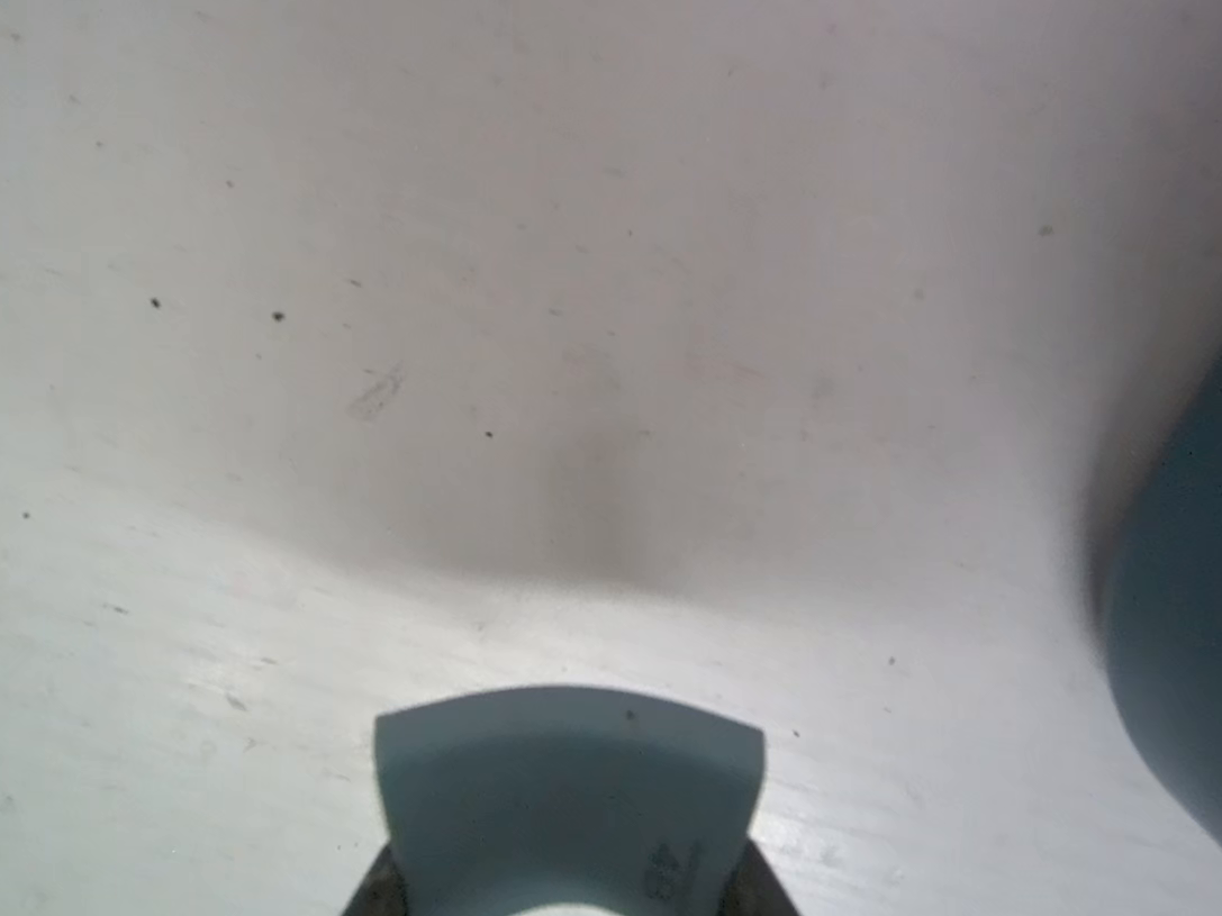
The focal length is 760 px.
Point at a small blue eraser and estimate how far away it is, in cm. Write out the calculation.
Location: (551, 792)
Edge pixels: (386, 815), (749, 819)
Apparent size = √((749 − 386)² + (819 − 815)²) = 363 px
Actual size ≈ 4.2 cm
Distance = focal length × actual size / apparent size = 760 × 4.2 / 363 = 8.8 cm
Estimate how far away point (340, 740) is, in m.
0.128
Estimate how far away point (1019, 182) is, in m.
0.107
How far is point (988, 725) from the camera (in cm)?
12.7
